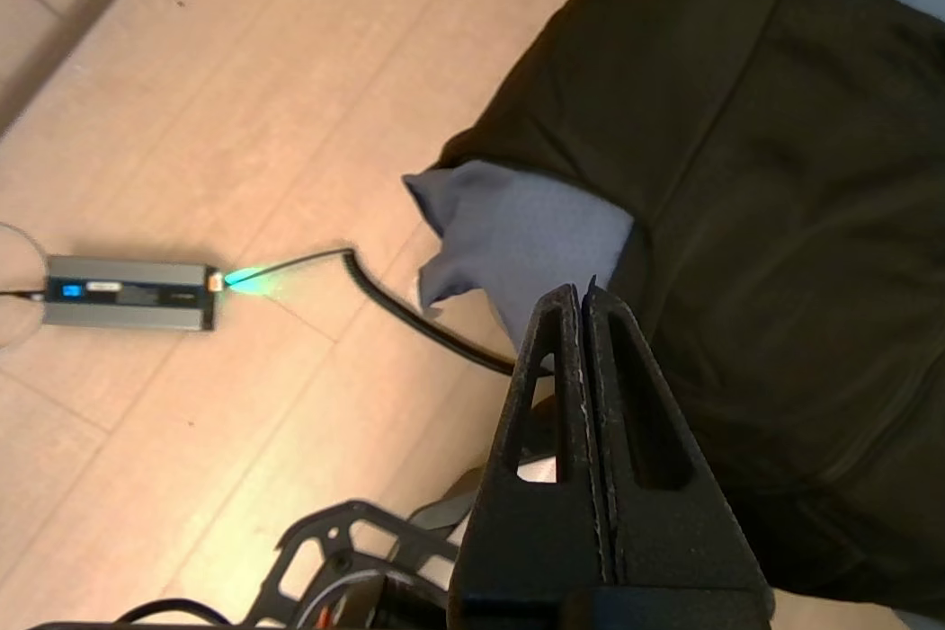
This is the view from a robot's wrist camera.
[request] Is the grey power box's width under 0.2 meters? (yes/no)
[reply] yes
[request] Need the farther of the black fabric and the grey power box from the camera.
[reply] the grey power box
